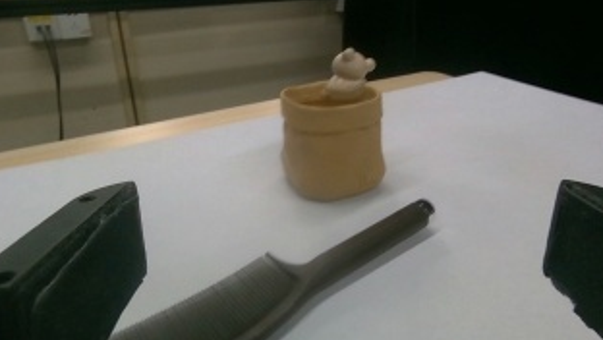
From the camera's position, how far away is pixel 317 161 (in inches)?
12.00

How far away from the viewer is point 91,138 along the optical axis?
47.4 centimetres

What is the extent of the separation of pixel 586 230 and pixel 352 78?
264 mm

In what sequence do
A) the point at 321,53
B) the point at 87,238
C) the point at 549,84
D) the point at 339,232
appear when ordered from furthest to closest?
the point at 321,53
the point at 549,84
the point at 339,232
the point at 87,238

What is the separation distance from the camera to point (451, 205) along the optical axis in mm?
324

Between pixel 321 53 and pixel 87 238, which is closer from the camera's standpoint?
pixel 87 238

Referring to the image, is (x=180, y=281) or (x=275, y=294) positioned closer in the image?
(x=275, y=294)

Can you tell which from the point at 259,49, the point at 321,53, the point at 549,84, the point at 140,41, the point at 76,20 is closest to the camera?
the point at 549,84

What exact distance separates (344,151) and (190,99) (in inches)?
53.32

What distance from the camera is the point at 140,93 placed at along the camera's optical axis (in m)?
1.44

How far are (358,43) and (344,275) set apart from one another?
4.251 feet

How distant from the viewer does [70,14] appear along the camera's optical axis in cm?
117.8

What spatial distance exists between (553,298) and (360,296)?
11.1cm

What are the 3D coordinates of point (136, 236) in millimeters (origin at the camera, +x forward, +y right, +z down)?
(86, -34, 14)

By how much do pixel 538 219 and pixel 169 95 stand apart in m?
1.40

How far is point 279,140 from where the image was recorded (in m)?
0.42

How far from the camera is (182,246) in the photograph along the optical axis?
0.898ft

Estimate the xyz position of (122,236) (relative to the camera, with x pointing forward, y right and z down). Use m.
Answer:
(0.081, -0.035, 0.013)

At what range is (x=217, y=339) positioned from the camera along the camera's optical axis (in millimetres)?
202

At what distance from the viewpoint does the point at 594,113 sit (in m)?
0.51

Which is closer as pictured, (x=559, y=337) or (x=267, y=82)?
(x=559, y=337)

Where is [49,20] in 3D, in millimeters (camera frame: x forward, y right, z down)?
(1169, -714, -424)

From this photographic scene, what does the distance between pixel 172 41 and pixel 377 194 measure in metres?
1.29
